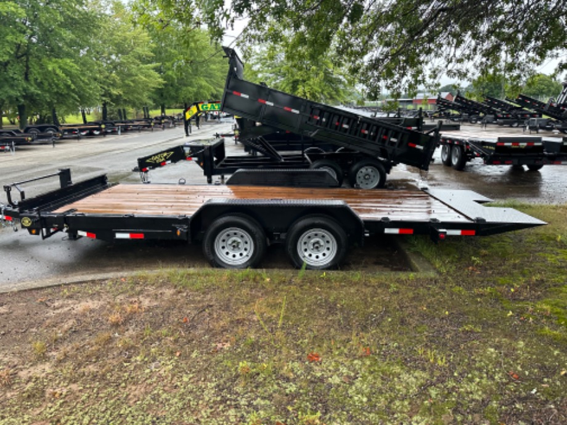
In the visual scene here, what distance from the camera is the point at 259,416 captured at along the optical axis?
8.97 feet

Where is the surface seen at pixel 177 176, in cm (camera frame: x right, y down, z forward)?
(-332, -113, 1326)

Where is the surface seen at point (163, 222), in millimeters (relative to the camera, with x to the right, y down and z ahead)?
(-1488, 126, 5273)

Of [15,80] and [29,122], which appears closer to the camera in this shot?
[15,80]

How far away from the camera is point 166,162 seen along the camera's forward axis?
30.2ft

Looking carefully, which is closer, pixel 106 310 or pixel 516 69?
pixel 106 310

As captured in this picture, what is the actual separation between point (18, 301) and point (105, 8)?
39849 mm

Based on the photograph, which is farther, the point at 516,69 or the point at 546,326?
the point at 516,69

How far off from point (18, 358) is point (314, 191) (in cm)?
472

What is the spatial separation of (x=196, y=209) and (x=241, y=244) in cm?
95

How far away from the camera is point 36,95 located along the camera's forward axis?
26156 mm

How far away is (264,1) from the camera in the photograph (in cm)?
555

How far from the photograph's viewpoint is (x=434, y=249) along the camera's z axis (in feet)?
18.8

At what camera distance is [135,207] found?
588cm

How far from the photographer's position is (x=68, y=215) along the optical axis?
5395 millimetres

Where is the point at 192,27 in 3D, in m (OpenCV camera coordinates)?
(-1.24, -2.52, 5.79)

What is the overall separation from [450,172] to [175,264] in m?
10.7

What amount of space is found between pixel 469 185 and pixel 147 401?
421 inches

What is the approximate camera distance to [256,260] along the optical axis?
518 centimetres

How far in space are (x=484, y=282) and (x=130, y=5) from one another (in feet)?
17.5

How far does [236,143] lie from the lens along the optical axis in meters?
23.1

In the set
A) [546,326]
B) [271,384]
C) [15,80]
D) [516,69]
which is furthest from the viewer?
[15,80]

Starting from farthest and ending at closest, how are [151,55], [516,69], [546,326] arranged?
[151,55] → [516,69] → [546,326]
